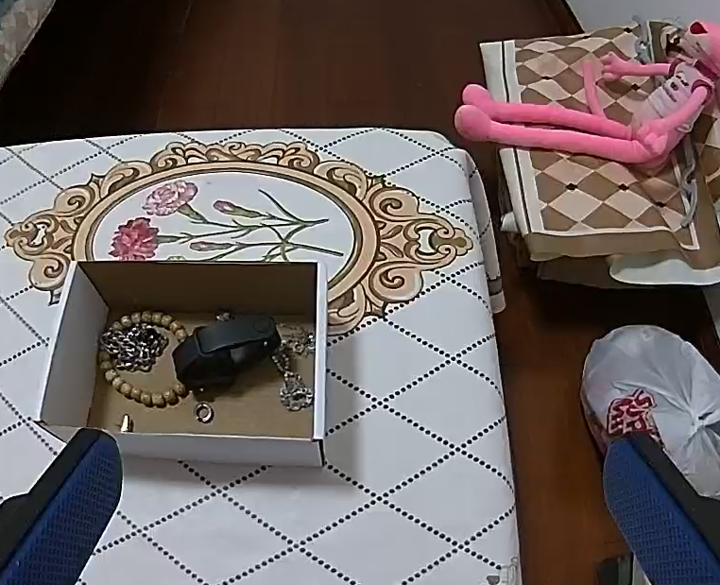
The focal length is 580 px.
- Pixel column 656, row 314 is how far from the camera?
- about 93.1 centimetres
- Camera-wise, pixel column 235, row 126 or pixel column 81, row 243, which is closer?
- pixel column 81, row 243
- What's the 3D distance pixel column 235, row 126 to pixel column 103, row 117?
- about 31.6 centimetres
- how far away is pixel column 11, row 374 from the camera in this shot
- about 39.9 centimetres
- Is the separation between pixel column 103, row 117 and the camera under 63 centimetres? (Y/N)
- N
- What's the camera depth reading for pixel column 133, row 153?
- about 51.5 centimetres
- Give an estimate of the distance between pixel column 11, row 374 and pixel column 81, row 243.
- about 13.0 centimetres
- Pixel column 133, row 153 and pixel column 609, row 282: distance?
- about 66.5 centimetres
